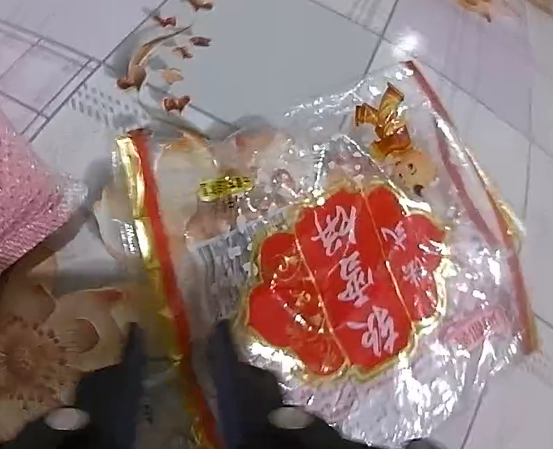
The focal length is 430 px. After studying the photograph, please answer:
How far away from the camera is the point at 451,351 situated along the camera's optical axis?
14.2 cm

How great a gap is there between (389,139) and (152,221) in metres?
0.098

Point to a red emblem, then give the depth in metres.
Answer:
(347, 285), 0.137 metres

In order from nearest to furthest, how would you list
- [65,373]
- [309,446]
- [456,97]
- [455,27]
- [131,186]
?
[309,446] → [65,373] → [131,186] → [456,97] → [455,27]

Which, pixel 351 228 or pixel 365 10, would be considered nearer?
pixel 351 228

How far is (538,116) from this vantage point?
0.213m

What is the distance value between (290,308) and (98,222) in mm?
67

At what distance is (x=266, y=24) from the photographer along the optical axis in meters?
0.184

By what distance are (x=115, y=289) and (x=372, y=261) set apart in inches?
3.28

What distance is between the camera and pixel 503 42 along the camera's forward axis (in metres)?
0.236

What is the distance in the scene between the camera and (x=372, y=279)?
0.460 feet

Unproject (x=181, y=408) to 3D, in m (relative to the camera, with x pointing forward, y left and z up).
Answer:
(0.115, 0.026, -0.054)

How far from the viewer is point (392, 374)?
0.134 m

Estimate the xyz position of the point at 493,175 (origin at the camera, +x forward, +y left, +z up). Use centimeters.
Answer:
(18.2, -10.2, 2.3)

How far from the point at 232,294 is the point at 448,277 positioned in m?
0.083

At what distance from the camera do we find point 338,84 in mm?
178

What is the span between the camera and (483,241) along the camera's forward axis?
165 mm

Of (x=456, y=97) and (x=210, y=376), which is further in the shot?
(x=456, y=97)
